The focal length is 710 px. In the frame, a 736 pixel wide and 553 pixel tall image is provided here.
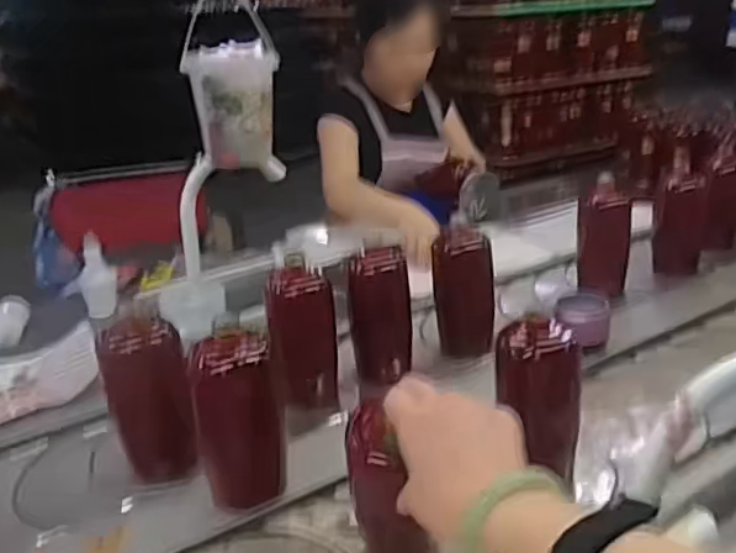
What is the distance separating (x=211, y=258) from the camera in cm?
213.9

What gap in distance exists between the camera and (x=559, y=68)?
2045 millimetres

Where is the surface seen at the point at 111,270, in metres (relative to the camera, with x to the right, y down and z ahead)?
(-0.437, -0.010, 1.235)

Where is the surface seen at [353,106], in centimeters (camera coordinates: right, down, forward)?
(-3.4, -39.7, 165.6)

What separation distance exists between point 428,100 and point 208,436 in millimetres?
1267

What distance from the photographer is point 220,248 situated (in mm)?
2135

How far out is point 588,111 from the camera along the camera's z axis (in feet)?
7.047

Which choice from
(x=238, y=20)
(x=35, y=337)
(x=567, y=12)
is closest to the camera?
(x=238, y=20)

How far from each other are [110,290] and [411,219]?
554 mm

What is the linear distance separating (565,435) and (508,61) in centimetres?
149.2

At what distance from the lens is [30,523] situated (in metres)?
0.761

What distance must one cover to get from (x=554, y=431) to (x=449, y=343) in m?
0.310

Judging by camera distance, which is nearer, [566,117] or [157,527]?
[157,527]

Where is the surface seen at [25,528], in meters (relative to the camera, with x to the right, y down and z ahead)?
(-0.355, 0.262, 0.755)

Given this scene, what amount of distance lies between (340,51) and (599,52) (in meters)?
1.103

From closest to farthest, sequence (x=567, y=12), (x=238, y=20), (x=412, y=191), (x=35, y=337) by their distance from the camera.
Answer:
1. (x=238, y=20)
2. (x=35, y=337)
3. (x=412, y=191)
4. (x=567, y=12)

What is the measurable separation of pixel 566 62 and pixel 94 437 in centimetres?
170.8

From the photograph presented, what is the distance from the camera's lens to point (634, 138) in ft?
5.770

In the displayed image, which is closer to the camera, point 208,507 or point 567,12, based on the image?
point 208,507

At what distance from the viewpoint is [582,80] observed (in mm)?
2093

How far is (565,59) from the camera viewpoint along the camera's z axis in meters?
2.039

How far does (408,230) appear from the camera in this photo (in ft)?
4.401

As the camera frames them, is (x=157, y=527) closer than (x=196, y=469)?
Yes
